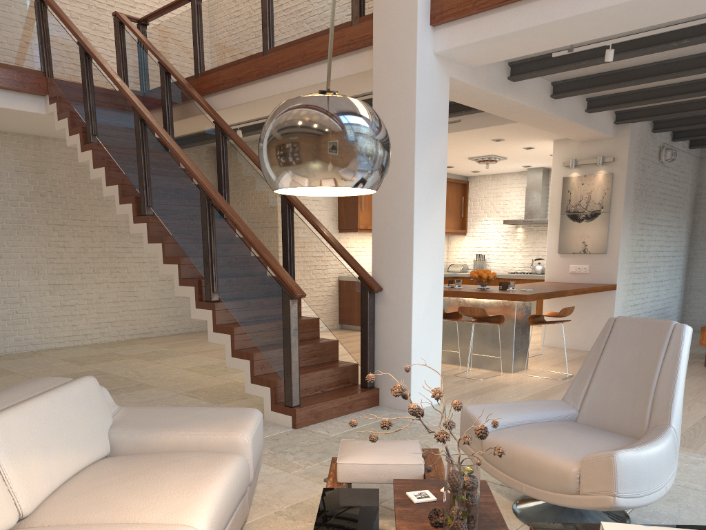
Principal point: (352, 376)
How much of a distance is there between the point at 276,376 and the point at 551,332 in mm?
5066

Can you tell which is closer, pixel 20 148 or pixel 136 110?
pixel 136 110

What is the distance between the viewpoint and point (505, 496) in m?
3.38

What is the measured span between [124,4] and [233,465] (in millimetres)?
8687

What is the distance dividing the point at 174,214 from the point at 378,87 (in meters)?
2.10

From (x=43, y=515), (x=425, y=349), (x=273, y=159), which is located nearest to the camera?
(x=273, y=159)

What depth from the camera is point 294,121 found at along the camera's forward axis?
4.29 feet

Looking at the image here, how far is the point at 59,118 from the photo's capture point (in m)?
6.56

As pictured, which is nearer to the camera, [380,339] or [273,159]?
[273,159]

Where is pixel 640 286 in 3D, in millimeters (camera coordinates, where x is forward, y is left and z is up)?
(8550, -4085, 1285)

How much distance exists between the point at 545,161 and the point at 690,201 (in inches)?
95.2

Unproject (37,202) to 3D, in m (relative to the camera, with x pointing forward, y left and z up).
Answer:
(8.13, 4.27, 2.36)

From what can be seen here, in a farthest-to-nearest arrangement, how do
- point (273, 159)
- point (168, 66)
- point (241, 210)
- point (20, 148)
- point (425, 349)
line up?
point (20, 148) → point (168, 66) → point (241, 210) → point (425, 349) → point (273, 159)

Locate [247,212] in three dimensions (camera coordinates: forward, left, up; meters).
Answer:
(6.11, 1.07, 1.68)

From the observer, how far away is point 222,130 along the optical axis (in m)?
6.14

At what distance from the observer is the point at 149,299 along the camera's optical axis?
952 centimetres

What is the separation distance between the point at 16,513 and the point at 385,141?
6.01ft

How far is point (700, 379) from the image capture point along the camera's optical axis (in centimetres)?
641

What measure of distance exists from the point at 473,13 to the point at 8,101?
5.06 m

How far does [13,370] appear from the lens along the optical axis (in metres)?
6.96

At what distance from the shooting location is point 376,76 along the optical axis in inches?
191

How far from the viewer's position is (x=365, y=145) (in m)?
1.33

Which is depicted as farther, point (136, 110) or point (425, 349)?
point (136, 110)
